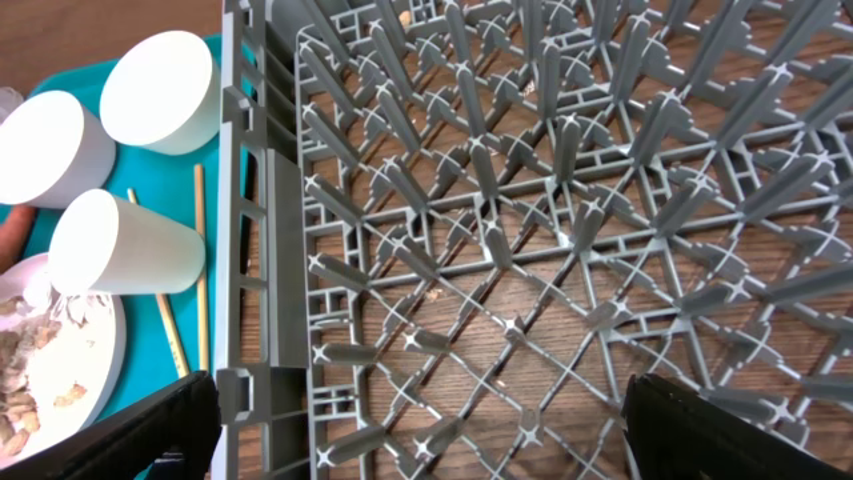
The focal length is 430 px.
the white plate near [93, 367] from gripper fingertips (cm):
39.9
the grey dish rack near [535, 172] side-to-side offset from the fingertips (cm):
right 8.3
fingers to the grey dish rack near [535, 172] forward along the gripper's pointing direction (cm):
24.5
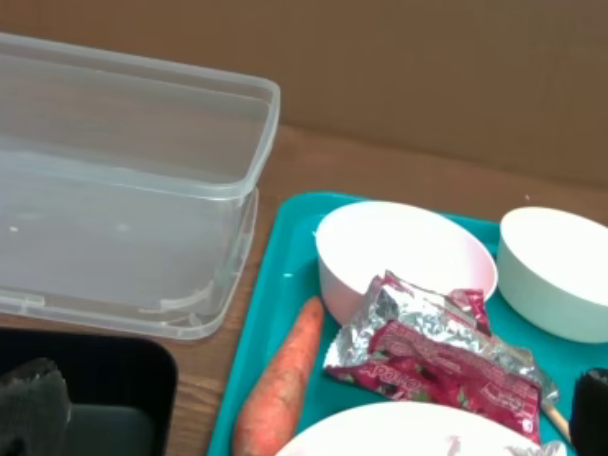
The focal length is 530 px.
the red shiny snack wrapper near [415, 348] from gripper fingertips (cm):
18.6
the white bowl near [590, 276] side-to-side offset from the fingertips (cm):
right 21.3
fingers to the round white plate near [382, 438] forward along the gripper's pointing direction (cm):
11.1
